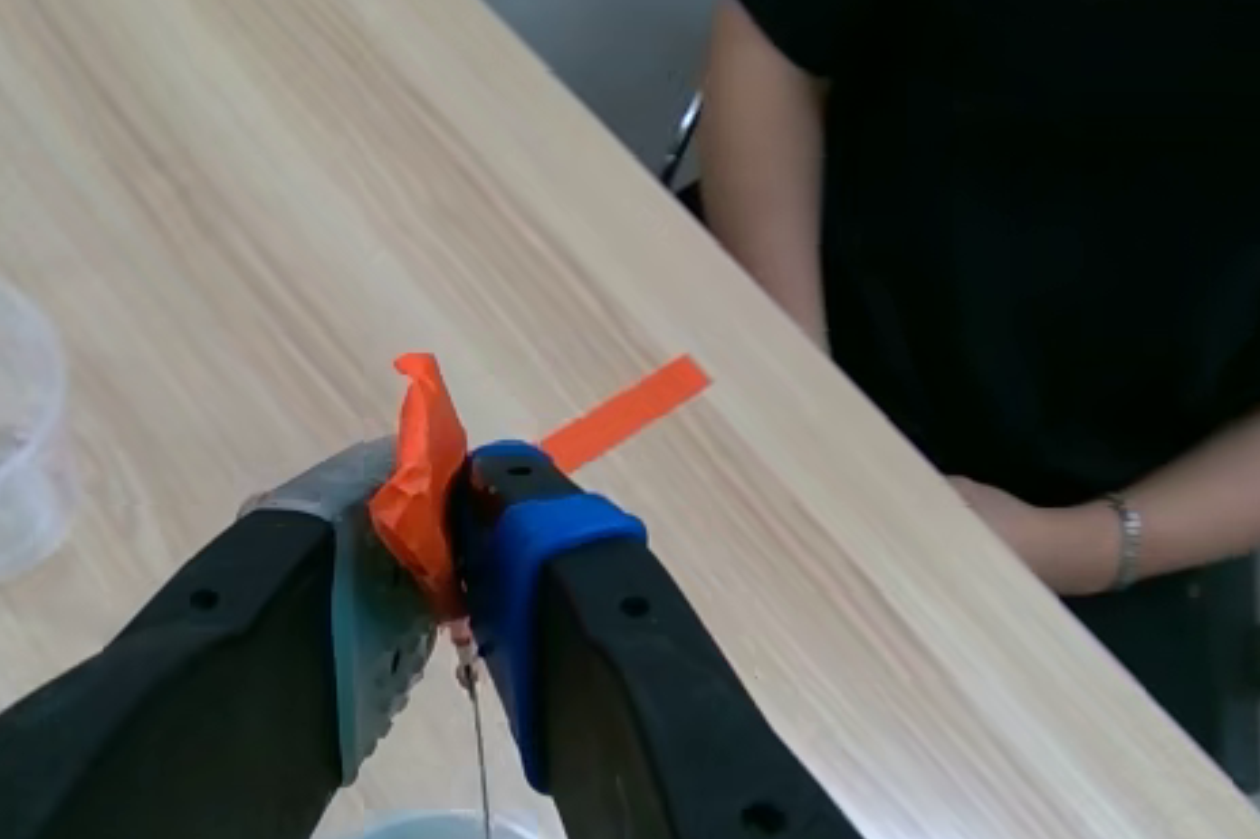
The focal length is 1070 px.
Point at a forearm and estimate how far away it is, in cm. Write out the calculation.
Pixel: (758, 101)
Endpoints: (705, 173), (821, 171)
Apparent size = √((821 − 705)² + (173 − 171)²) = 116 px
Actual size ≈ 7.4 cm
Distance from the camera = focal length × actual size / apparent size = 1070 × 7.4 / 116 = 68.3 cm
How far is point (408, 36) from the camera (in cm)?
57.8
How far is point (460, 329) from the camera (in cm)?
49.4
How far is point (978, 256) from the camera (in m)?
0.62
